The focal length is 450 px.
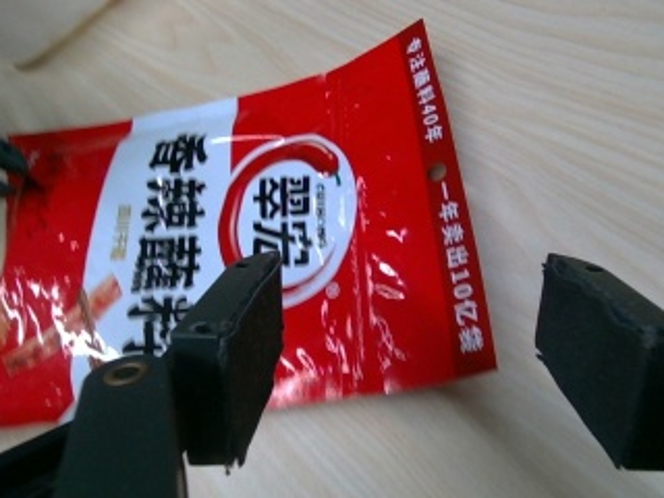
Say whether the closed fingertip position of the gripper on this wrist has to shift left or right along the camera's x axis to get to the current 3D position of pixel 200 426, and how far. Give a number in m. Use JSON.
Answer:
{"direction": "left", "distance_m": 0.038}

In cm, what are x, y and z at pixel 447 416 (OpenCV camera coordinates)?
(3.9, 5.7, 15.0)

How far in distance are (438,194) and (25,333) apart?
174mm

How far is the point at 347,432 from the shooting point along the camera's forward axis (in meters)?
0.158

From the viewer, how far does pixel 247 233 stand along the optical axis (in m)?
0.194

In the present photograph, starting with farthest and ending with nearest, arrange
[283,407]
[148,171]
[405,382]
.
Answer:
[148,171] > [283,407] > [405,382]

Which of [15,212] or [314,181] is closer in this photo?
[314,181]

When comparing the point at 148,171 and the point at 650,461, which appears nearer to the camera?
the point at 650,461

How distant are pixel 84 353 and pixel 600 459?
0.187 m

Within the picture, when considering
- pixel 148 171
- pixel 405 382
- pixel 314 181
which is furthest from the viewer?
pixel 148 171

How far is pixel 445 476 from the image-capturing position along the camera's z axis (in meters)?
0.143

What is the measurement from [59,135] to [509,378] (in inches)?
9.93

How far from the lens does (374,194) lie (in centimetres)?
17.9

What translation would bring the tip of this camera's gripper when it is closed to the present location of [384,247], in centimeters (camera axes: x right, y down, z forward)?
(0.2, -0.9, 5.5)

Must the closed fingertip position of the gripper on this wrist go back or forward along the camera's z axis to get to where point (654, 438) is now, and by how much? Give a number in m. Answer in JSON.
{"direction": "back", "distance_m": 0.045}

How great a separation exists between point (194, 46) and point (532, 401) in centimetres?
25.9

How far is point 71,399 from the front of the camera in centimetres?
17.8

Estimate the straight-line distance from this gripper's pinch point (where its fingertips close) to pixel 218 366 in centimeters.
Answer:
5.5

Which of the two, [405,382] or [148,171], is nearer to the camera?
[405,382]

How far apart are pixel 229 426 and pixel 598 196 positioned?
15.9 cm

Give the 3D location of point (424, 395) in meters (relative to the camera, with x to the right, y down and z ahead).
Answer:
(0.033, 0.051, 0.155)

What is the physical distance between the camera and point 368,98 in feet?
0.661

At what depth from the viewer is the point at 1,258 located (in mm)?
244

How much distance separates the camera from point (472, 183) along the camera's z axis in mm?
183

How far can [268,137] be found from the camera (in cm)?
21.4

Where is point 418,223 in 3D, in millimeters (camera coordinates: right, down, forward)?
(32, -10, 165)

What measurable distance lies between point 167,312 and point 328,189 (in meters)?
0.082
